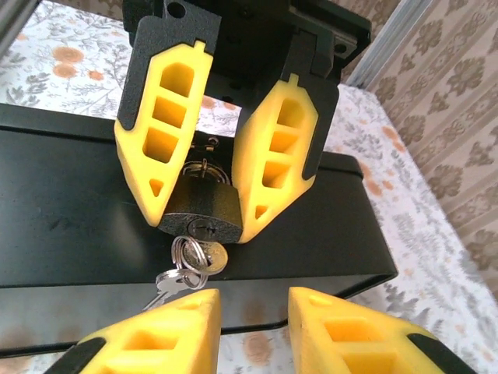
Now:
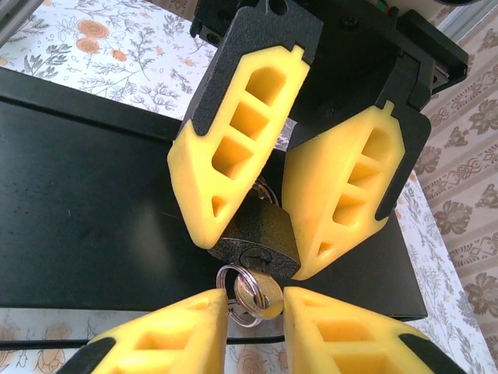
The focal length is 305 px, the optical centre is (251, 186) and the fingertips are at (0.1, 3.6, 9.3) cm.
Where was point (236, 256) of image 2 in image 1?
[183, 229]
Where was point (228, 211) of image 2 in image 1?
[166, 190]
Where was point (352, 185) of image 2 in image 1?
[275, 152]
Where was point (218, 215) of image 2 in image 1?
[158, 195]
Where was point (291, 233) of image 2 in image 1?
[236, 204]
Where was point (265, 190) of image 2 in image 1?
[218, 172]
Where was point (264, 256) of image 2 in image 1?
[210, 225]
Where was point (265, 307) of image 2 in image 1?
[208, 264]
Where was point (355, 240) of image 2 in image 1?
[288, 199]
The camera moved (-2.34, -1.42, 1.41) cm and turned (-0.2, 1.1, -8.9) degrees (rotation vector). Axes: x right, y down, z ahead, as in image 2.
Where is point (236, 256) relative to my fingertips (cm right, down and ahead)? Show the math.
Match in image 1: (183, 229)
Lens distortion: small
Corrected for the turn = (183, 229) rotated by (0.2, -1.1, 8.9) degrees = (171, 217)
Shift in x = 171 - 236 = -65 px
Pixels from centre = 171 - 251 = -80 px
Depth = (focal length * move right - pixels from centre * move ahead) / shift = (305 * (-2.34) - (-80) * 1.41) / (-65) = (-713.7 - (-112.8)) / (-65) = -600.9 / (-65) = 9.2 cm
Right of the camera = (x - centre x) * depth / focal length = (236 - 251) * 9.2 / 305 = -0.5 cm
Down from the camera = (y - centre y) * depth / focal length = (256 - 186) * 9.2 / 305 = 2.1 cm
From the fingertips = (right, down, depth) - fingertips = (-0.5, 2.1, 9.2) - (0.1, 3.6, 9.3) = (-0.6, -1.5, -0.1) cm
Between the fingers? maybe
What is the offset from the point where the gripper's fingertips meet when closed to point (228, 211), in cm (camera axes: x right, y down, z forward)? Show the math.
Match in image 1: (166, 190)
Lens distortion: small
Corrected for the turn = (166, 190) rotated by (0.2, -1.1, 8.9) degrees = (160, 175)
Shift in x = 160 - 228 = -68 px
Pixels from centre = 160 - 251 = -91 px
Depth = (focal length * move right - pixels from centre * move ahead) / shift = (305 * (-2.34) - (-91) * 1.41) / (-68) = (-713.7 - (-128.31)) / (-68) = -585.39 / (-68) = 8.6 cm
Right of the camera = (x - centre x) * depth / focal length = (228 - 251) * 8.6 / 305 = -0.6 cm
Down from the camera = (y - centre y) * depth / focal length = (211 - 186) * 8.6 / 305 = 0.7 cm
From the fingertips = (right, down, depth) - fingertips = (-0.6, 0.7, 8.6) - (0.1, 3.6, 9.3) = (-0.7, -2.9, -0.7) cm
Between the fingers? no
